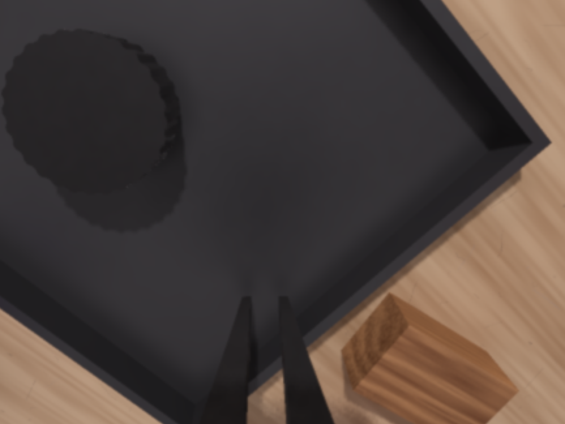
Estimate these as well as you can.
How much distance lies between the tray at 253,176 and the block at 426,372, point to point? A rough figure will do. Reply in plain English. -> Approximately 10 cm.
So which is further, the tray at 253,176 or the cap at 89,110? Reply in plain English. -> The tray is further away.
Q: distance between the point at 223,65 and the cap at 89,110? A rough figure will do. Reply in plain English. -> About 5 cm.
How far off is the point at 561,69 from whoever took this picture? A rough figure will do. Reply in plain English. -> Roughly 15 cm.
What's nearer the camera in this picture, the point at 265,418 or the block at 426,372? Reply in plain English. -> the block at 426,372
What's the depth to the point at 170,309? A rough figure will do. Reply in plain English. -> Estimated at 17 cm.
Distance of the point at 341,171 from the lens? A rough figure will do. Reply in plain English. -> 16 cm or so.
